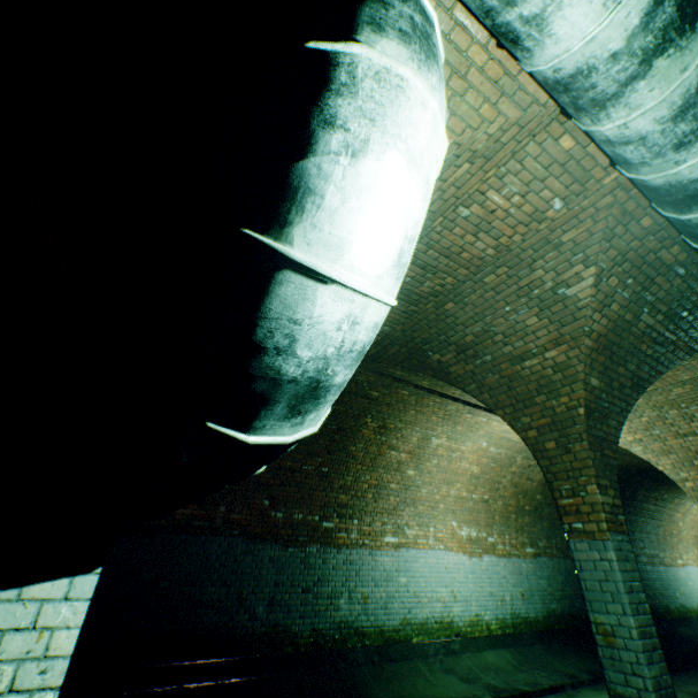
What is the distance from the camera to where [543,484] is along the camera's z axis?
1095cm

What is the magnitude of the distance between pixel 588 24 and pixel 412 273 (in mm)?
2760

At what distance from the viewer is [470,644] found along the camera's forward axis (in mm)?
8069

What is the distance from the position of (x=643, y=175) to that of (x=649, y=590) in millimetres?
16909

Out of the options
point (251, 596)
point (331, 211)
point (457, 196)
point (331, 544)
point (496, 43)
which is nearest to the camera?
point (331, 211)

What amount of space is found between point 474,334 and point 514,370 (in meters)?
0.70

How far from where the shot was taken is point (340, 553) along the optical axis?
740 centimetres

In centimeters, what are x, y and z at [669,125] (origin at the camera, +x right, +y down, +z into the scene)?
(159, -111, 179)

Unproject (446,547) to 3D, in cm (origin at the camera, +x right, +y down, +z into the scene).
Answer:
(234, 476, 886)

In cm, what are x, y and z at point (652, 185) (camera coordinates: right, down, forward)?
(182, -98, 218)

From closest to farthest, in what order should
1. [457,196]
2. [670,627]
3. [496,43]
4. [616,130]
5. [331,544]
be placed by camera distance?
[616,130] → [496,43] → [457,196] → [331,544] → [670,627]

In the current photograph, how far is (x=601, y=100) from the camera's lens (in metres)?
1.74

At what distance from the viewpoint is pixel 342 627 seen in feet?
22.5

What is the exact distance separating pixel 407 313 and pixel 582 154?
2474 mm

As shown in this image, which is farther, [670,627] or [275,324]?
[670,627]

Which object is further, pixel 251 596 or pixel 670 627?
pixel 670 627

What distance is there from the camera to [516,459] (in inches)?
393

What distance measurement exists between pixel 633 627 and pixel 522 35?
16.1 feet

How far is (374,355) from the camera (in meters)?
5.78

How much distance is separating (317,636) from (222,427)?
24.1 ft

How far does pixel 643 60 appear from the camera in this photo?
156 cm

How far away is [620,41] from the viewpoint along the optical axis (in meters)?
1.51

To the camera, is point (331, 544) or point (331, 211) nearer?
point (331, 211)
